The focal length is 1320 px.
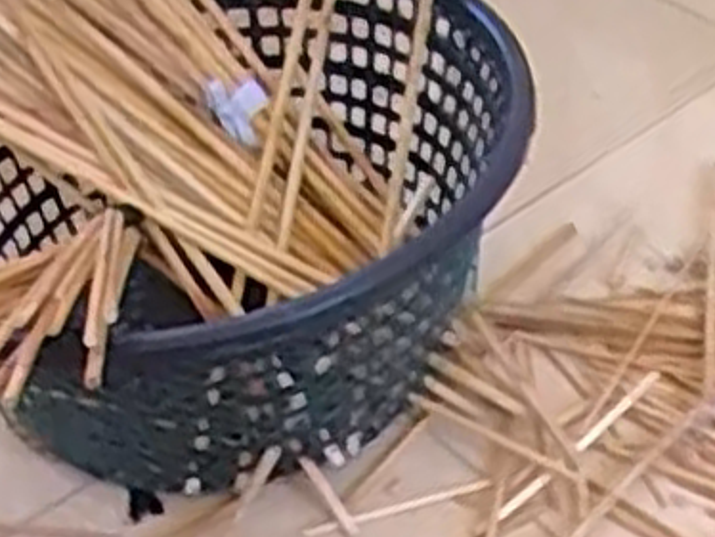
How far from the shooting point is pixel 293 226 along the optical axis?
107.3 cm

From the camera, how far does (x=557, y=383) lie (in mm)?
1060

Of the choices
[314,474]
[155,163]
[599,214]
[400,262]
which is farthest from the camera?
[599,214]

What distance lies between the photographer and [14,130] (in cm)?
107.8

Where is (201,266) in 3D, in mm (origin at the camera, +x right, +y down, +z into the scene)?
(-123, -2, 1046)

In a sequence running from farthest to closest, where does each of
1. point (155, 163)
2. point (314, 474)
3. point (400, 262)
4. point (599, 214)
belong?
1. point (599, 214)
2. point (155, 163)
3. point (314, 474)
4. point (400, 262)

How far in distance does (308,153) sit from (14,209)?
275 millimetres

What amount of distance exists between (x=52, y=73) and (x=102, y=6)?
10.1 cm

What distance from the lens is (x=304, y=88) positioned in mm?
1153

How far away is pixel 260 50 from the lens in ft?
4.002

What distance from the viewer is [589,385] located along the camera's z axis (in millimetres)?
1067

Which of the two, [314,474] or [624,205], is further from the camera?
[624,205]

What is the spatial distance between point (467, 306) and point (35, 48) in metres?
0.412

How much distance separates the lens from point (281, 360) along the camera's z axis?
872 mm

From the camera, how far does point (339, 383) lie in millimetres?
927

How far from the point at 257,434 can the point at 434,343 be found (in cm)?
16.1

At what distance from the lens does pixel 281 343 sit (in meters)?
0.851

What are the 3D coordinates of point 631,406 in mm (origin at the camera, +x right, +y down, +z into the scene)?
(205, 103, 995)

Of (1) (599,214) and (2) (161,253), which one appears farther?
(1) (599,214)

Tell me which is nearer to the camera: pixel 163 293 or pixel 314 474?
pixel 314 474

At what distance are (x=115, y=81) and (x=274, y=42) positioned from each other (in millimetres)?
170

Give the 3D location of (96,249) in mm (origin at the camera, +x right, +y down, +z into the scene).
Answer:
(-183, -14, 930)

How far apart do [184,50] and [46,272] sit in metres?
0.378
